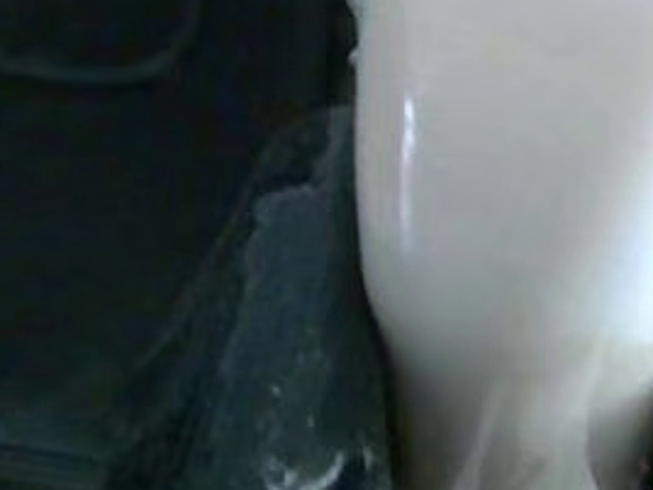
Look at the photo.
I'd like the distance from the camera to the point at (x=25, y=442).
52.8 cm from the camera.

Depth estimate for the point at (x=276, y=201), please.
Roughly 6.7 cm from the viewpoint.

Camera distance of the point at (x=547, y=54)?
5.3 cm, roughly.

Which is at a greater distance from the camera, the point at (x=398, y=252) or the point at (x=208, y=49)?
The point at (x=208, y=49) is the farther one.

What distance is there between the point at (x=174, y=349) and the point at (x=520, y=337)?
Approximately 2.1 cm.

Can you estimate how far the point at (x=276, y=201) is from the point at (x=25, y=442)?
I'd say 49.7 cm.

